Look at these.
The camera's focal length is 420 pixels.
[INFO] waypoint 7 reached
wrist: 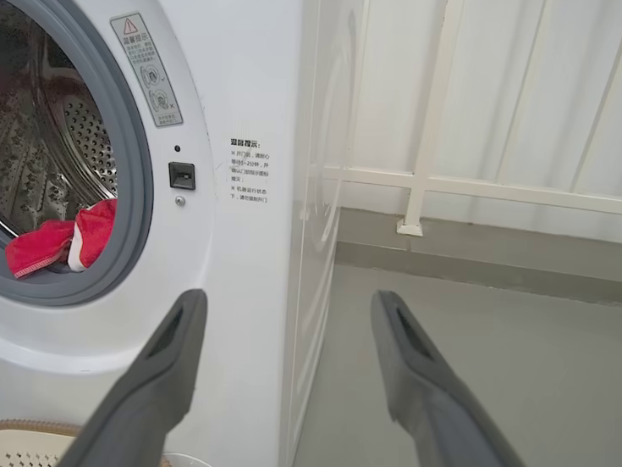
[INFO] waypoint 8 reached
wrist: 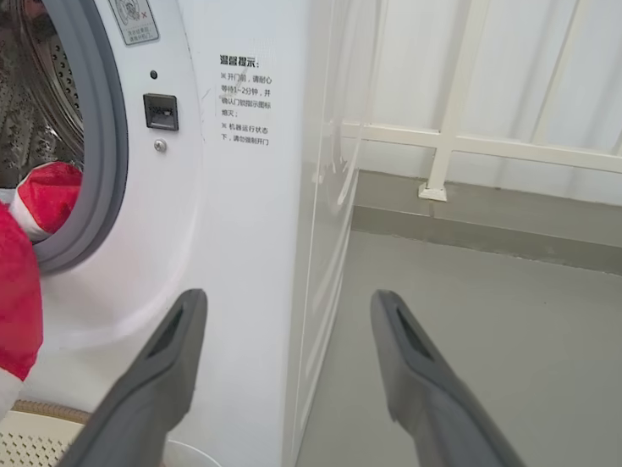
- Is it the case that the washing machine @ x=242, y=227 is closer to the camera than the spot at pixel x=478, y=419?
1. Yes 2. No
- 2. No
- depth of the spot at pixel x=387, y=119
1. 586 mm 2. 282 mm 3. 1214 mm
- 3. 1214 mm
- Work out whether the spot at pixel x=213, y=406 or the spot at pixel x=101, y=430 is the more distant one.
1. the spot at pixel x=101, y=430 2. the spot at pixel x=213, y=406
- 2. the spot at pixel x=213, y=406
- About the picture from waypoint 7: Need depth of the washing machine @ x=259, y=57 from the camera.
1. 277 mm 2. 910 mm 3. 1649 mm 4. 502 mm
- 1. 277 mm
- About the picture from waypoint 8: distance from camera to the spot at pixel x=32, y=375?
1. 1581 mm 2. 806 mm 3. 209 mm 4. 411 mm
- 4. 411 mm
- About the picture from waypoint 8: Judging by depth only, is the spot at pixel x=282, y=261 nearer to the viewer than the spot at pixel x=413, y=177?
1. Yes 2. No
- 1. Yes
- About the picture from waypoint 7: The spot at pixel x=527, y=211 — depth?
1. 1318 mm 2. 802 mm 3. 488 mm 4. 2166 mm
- 1. 1318 mm
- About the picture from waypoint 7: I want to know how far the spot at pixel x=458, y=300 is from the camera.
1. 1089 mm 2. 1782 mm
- 1. 1089 mm
